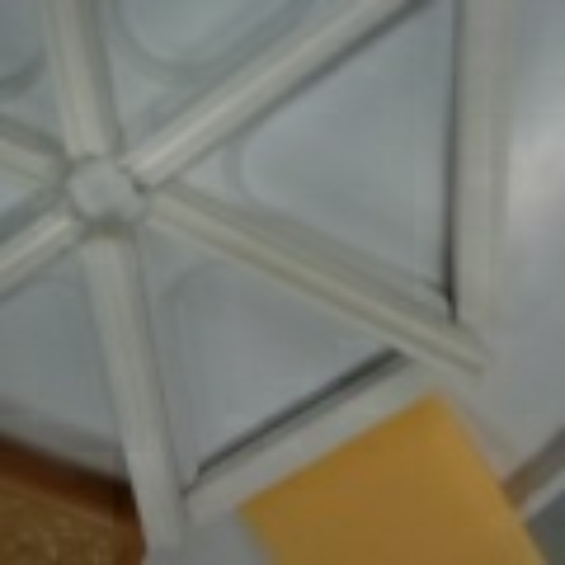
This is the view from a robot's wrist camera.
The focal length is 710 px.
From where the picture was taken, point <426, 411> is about 18 cm away.
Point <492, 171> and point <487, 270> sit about 2 cm from each other.
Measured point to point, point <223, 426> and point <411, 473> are 5 cm apart.
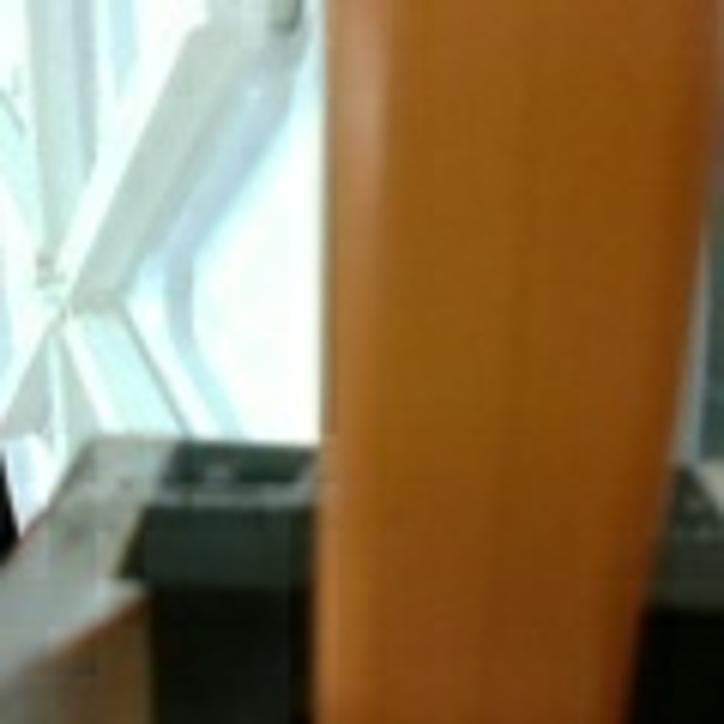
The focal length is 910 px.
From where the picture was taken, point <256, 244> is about 15 cm away.
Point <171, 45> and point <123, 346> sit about 8 cm from each other.
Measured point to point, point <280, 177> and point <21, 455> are 18 cm apart.
